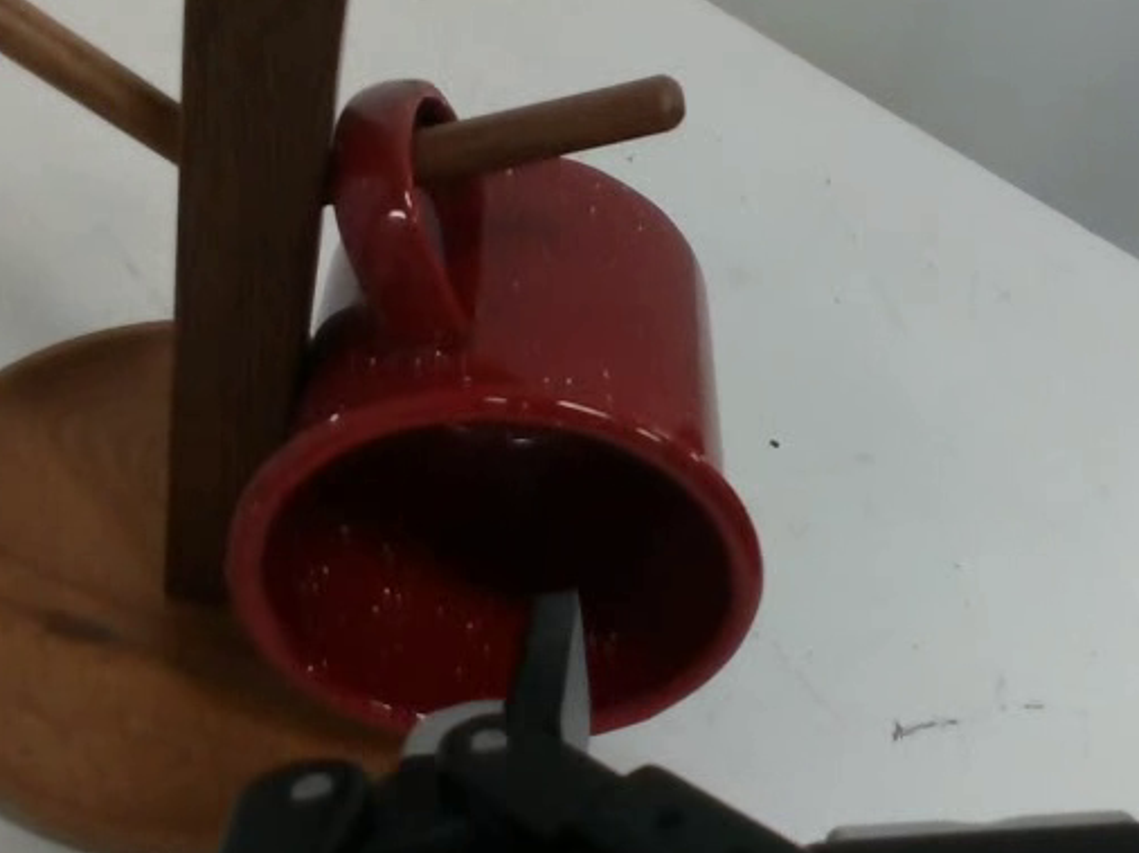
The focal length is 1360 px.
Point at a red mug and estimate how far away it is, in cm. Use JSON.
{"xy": [442, 514], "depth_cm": 31.8}
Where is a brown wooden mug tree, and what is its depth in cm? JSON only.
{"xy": [106, 707], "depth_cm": 29.3}
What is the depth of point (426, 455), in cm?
32.9
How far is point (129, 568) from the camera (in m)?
0.315
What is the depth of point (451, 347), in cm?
23.4
